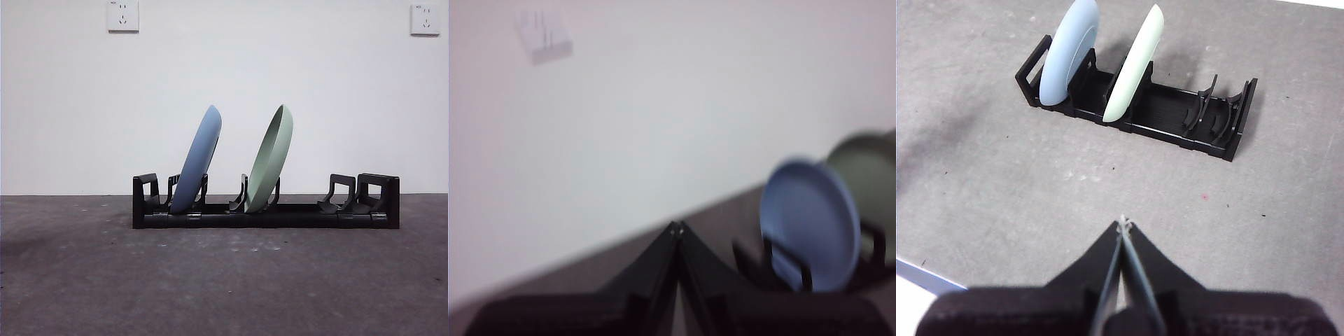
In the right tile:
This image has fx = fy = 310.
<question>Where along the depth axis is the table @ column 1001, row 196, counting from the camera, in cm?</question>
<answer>~53.5 centimeters</answer>
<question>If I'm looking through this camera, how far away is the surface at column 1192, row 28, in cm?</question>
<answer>~70.0 centimeters</answer>
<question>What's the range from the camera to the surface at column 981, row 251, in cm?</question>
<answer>~49.1 centimeters</answer>
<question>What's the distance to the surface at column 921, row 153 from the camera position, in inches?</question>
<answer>~23.3 inches</answer>
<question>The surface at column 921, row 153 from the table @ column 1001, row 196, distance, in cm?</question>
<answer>~19.4 centimeters</answer>
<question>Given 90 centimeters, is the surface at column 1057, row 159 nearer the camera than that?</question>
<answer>Yep</answer>
